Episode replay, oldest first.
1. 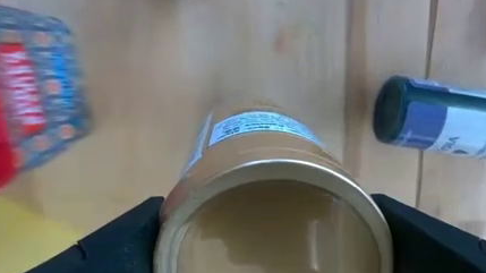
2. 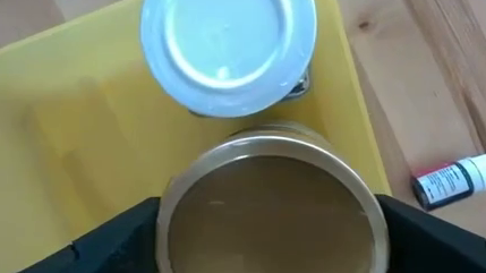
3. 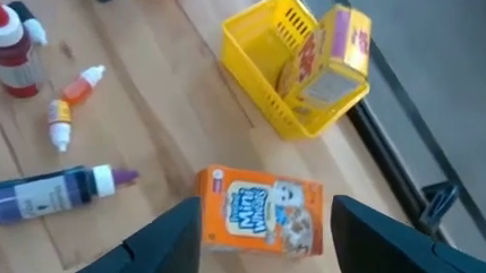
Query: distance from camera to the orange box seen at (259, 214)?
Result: 13.4 inches
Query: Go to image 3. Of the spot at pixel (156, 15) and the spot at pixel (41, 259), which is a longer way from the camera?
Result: the spot at pixel (156, 15)
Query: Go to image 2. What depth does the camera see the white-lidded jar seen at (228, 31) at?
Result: 3.7 inches
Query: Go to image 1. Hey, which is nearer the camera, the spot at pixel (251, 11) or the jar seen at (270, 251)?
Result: the jar seen at (270, 251)
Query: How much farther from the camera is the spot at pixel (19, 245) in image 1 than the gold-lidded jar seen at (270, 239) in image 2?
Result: 5.1 inches
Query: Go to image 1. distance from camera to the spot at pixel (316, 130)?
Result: 8.1 inches
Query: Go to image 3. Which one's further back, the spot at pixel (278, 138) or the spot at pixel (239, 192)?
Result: the spot at pixel (278, 138)
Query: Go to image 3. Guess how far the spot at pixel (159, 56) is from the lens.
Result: 16.2 inches
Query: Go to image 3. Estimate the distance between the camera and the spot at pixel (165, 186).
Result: 14.3 inches
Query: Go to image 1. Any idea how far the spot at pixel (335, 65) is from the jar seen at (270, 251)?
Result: 5.3 inches
